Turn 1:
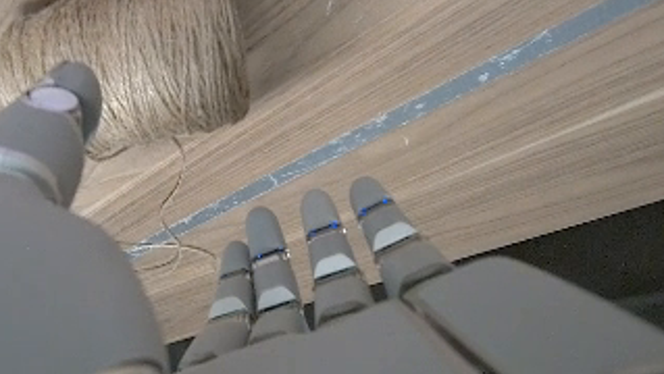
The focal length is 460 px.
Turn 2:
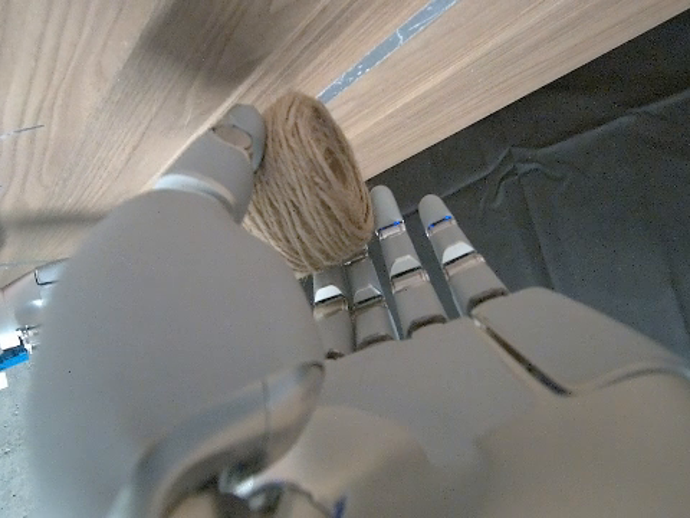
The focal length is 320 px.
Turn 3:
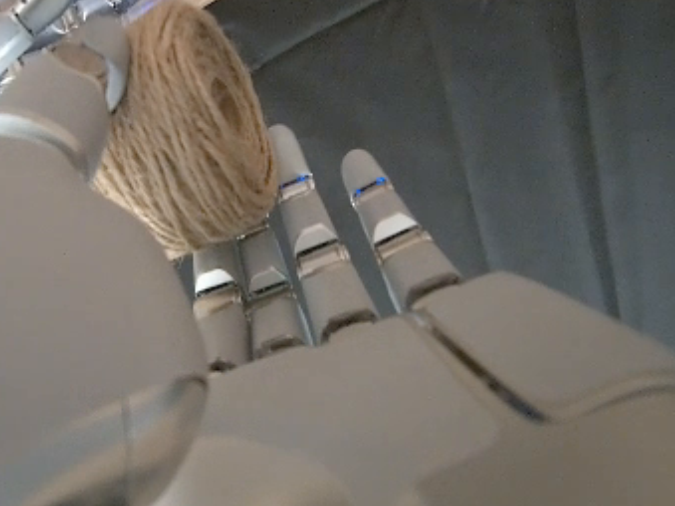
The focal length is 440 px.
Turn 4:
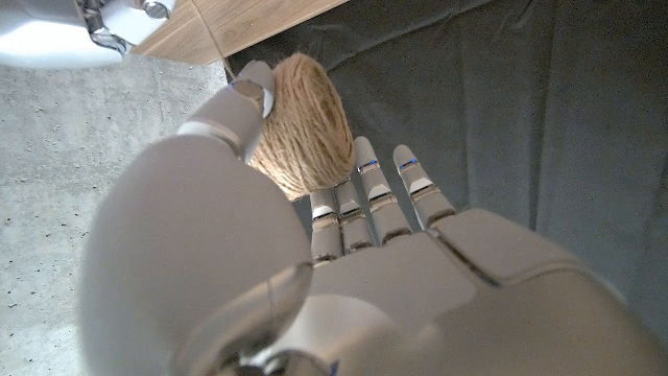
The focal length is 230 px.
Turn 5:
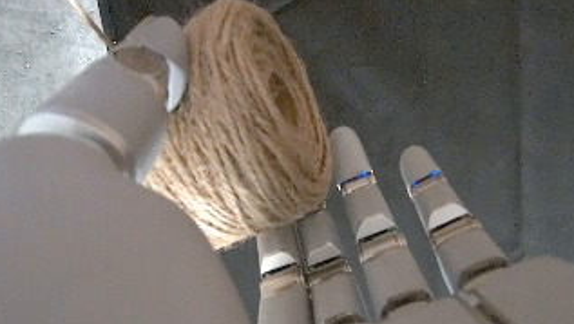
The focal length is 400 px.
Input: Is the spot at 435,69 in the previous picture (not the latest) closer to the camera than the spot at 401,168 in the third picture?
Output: yes
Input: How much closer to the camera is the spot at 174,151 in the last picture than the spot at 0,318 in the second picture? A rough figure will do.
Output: 16 centimeters
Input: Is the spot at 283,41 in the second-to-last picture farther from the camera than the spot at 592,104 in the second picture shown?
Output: yes
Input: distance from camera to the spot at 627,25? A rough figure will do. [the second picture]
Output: 35 centimeters
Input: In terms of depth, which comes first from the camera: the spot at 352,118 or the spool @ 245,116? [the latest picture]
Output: the spool @ 245,116
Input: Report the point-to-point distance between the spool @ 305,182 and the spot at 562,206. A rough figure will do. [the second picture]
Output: 42 centimeters
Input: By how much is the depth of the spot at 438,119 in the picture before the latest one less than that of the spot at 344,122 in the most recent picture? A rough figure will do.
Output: 11 centimeters
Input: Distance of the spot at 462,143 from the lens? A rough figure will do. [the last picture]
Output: 42 centimeters
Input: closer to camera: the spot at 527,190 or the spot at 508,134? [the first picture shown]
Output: the spot at 508,134
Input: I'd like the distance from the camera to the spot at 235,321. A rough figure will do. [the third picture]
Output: 12 centimeters
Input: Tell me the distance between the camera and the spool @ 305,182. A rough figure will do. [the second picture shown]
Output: 12 centimeters
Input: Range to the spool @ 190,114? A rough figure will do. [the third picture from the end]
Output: 11 centimeters
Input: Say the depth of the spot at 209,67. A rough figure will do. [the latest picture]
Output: 12 centimeters
